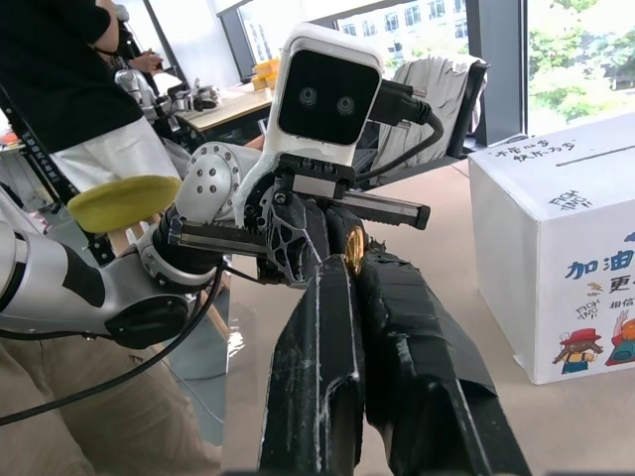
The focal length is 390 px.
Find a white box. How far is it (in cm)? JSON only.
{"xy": [554, 193], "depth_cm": 27.5}
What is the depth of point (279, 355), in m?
0.065
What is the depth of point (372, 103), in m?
0.188
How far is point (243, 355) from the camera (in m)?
0.407
